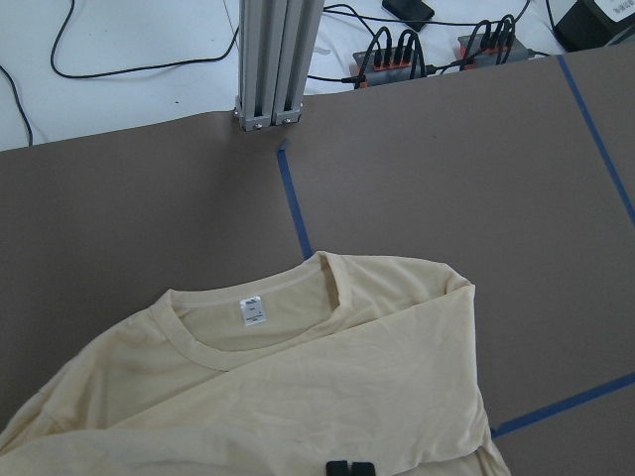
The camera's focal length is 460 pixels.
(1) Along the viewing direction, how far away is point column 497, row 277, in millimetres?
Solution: 506 mm
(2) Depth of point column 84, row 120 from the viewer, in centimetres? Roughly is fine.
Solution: 59 cm
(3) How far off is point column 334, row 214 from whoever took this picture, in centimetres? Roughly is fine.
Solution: 50 cm
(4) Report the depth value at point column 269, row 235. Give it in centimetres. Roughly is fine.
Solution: 48 cm
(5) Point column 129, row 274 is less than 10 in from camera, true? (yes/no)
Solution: no
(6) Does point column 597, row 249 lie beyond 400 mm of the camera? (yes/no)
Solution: yes
